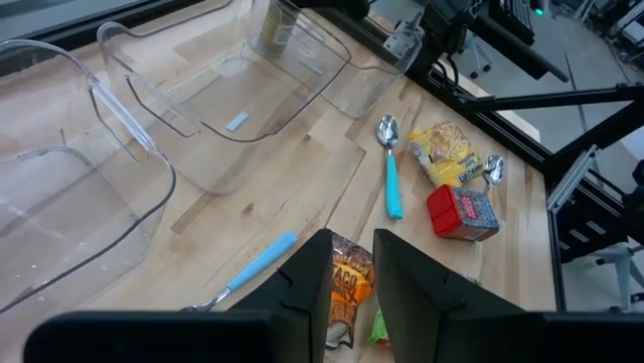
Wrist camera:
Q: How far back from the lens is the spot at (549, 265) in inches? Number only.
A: 21.0
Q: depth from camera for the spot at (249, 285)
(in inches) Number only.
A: 12.4
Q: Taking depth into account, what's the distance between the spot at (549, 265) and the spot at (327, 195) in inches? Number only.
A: 15.9
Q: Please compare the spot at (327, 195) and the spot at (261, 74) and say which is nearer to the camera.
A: spot at (327, 195)
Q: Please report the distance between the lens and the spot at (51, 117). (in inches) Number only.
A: 12.7
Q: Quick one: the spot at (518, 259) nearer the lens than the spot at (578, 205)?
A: Yes.
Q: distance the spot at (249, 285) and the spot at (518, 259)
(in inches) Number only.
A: 16.7
